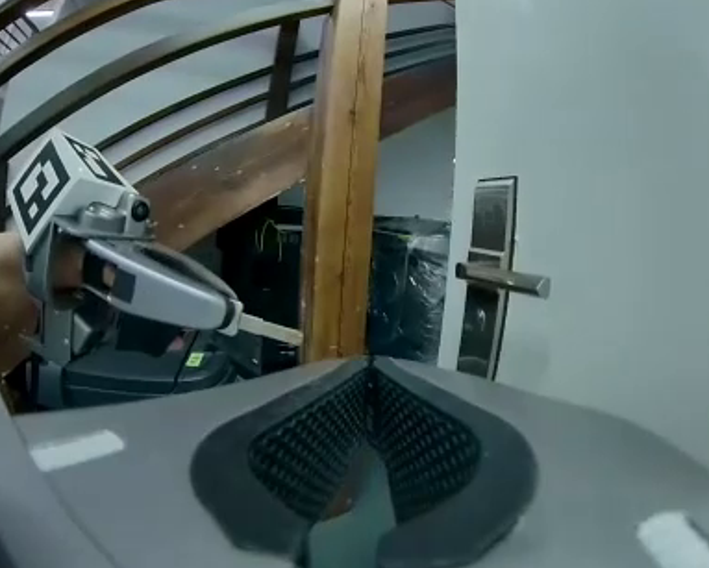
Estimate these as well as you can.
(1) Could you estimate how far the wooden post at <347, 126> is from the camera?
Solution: 646 millimeters, roughly.
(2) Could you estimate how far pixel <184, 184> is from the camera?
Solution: 677 millimeters, roughly.
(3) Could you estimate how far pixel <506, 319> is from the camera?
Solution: 364 millimeters, roughly.
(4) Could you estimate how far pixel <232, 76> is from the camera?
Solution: 1685 millimeters, roughly.
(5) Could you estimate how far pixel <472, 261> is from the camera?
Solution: 405 millimeters, roughly.
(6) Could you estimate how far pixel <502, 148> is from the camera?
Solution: 337 millimeters, roughly.
